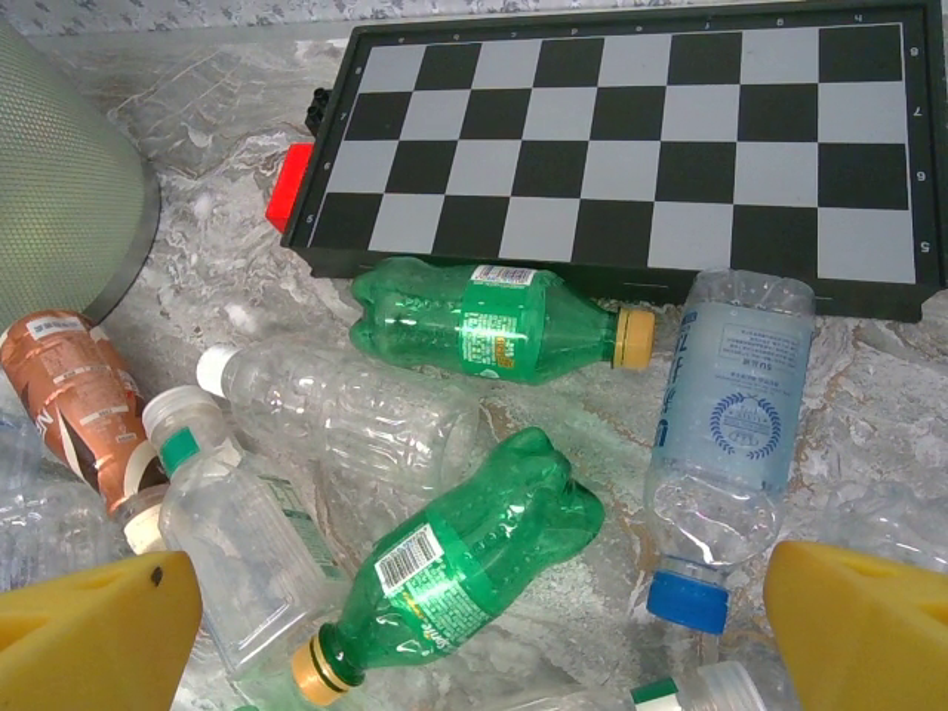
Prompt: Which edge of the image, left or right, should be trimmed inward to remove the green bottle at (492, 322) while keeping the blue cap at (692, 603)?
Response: Left.

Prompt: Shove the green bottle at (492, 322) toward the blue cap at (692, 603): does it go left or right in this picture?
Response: Right.

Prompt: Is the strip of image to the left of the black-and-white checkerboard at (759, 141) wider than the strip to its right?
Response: Yes.

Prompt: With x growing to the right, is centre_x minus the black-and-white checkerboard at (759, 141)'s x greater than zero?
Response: No.

